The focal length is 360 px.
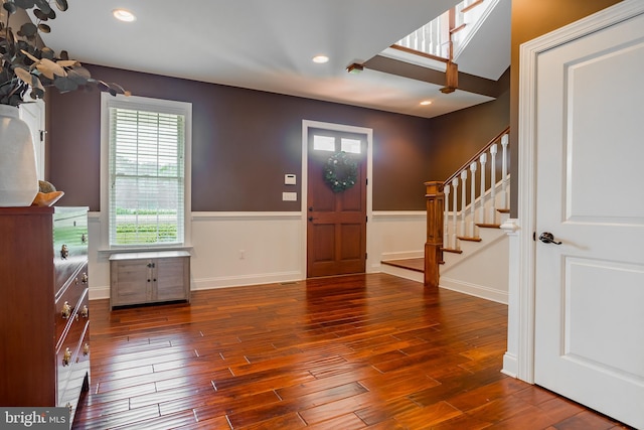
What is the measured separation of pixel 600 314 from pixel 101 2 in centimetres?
391

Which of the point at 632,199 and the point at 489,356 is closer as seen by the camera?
the point at 632,199

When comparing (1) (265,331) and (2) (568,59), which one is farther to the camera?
(1) (265,331)

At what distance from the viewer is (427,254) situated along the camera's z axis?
490cm

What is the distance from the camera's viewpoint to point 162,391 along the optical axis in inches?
81.7

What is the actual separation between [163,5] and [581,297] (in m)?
3.46

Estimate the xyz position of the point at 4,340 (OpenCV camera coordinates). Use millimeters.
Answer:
(-1074, 426, 1209)

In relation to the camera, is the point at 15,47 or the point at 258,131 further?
the point at 258,131

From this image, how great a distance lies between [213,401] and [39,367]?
37.4 inches

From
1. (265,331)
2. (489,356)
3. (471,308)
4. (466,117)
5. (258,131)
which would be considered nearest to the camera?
(489,356)

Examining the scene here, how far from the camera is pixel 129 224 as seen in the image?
4141 millimetres

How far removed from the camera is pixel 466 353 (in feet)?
8.58

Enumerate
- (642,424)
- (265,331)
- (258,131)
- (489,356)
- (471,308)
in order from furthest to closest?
(258,131), (471,308), (265,331), (489,356), (642,424)

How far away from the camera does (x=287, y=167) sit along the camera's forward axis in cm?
505

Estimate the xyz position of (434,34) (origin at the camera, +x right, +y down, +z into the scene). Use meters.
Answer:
(1.42, -2.29, 4.54)

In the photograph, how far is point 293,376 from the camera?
2262 mm

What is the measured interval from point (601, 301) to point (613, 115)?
96cm

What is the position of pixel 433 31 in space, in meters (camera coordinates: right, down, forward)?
(1.40, -2.31, 4.51)

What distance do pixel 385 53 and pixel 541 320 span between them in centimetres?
322

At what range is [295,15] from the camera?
116 inches

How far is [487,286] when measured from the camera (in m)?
4.20

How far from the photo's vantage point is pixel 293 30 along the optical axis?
3.18 metres

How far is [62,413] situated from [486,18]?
514cm
